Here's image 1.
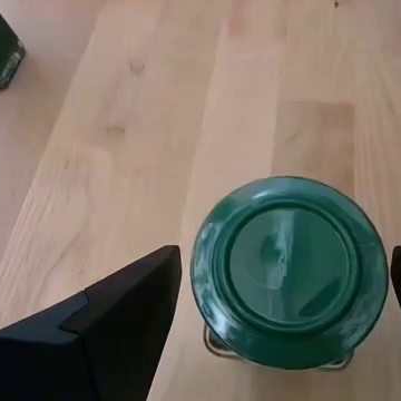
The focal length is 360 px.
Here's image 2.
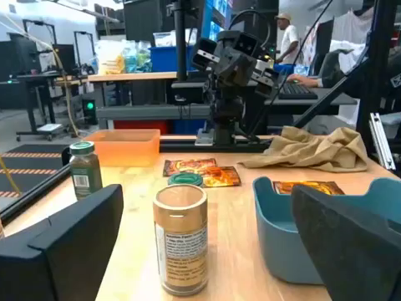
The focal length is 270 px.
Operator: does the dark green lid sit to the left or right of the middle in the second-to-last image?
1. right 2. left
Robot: 1
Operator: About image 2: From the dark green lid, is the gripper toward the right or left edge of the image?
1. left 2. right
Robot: 2
